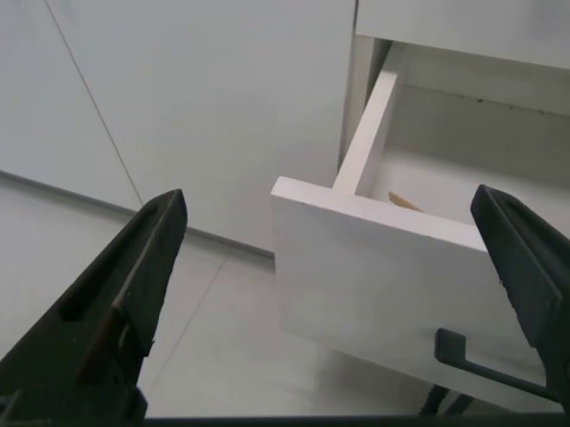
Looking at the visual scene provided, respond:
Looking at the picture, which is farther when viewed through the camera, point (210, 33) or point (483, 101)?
point (483, 101)

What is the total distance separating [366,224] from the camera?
0.235 meters

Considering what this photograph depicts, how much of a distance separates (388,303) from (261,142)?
0.313 metres

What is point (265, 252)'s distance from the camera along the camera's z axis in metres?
0.813

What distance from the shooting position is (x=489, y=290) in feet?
0.782

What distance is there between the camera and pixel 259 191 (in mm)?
612

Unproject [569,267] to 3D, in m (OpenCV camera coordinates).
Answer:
(0.066, 0.012, 0.086)

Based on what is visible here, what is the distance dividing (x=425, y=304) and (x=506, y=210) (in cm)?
18.6

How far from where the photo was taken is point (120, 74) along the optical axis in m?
0.531

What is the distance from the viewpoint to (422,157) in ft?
1.703

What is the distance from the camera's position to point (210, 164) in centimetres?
60.5

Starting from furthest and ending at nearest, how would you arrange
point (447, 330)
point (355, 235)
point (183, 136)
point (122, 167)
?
point (122, 167), point (183, 136), point (447, 330), point (355, 235)

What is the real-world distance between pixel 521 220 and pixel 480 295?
16.5 cm

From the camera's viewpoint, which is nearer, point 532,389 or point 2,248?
point 532,389

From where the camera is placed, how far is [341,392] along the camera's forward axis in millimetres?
647

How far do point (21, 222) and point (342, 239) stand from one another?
91.7 centimetres

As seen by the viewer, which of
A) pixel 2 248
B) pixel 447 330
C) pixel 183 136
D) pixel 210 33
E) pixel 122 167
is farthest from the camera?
pixel 2 248

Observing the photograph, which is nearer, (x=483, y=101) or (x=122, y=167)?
(x=483, y=101)

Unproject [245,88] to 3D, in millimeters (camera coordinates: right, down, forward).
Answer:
(-49, -153, 475)

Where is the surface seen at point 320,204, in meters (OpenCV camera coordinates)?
(0.021, -0.006, 0.238)

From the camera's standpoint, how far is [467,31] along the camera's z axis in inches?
13.45

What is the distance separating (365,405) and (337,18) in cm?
57.7

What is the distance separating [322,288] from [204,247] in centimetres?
56.0
